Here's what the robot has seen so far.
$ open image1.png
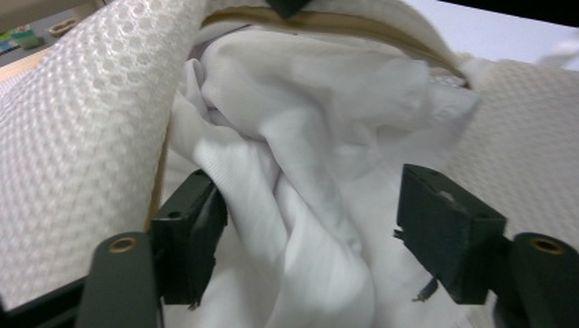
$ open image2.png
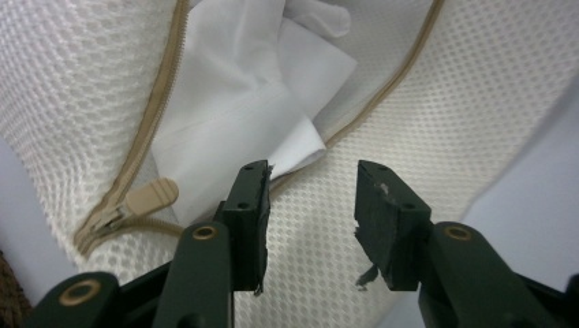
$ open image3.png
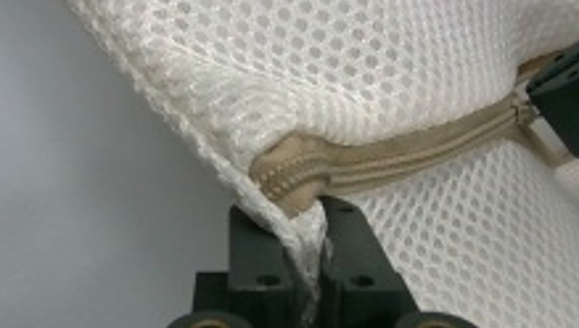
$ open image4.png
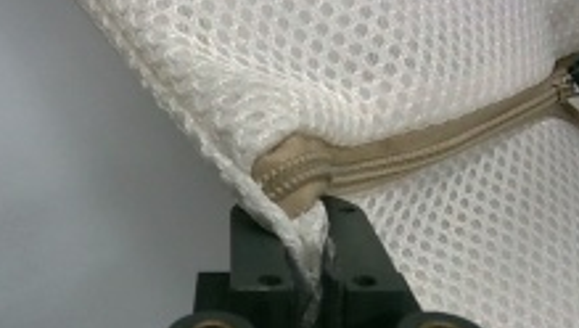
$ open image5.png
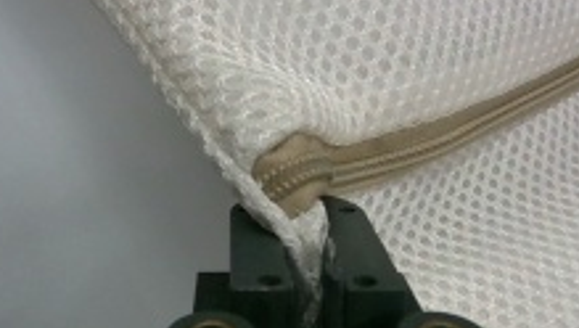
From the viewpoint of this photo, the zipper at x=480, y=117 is 186 mm away.
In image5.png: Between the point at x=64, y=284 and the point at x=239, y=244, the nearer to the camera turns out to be the point at x=239, y=244.
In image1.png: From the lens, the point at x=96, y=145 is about 74 mm away.
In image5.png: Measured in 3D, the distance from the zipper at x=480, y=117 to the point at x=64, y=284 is 133 mm.
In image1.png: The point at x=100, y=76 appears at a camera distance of 76 mm.
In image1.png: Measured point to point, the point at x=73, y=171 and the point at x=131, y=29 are 39 mm apart.
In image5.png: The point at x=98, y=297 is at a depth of 138 mm.
